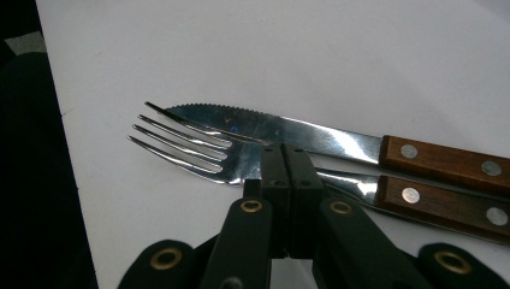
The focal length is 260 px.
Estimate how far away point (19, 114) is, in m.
0.16
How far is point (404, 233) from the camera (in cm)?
9.6
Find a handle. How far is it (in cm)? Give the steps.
Position in the image: (473, 214)
Edge pixels: (440, 225), (449, 190)
Span in pixels = √((449 - 440)² + (225 - 190)²) = 36 px
Real span ≈ 1.3 cm
Depth = focal length × real span / span in pixels = 260 × 1.3 / 36 = 9.4 cm
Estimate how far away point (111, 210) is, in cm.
11.5
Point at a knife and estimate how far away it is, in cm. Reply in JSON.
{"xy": [476, 171], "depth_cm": 9.4}
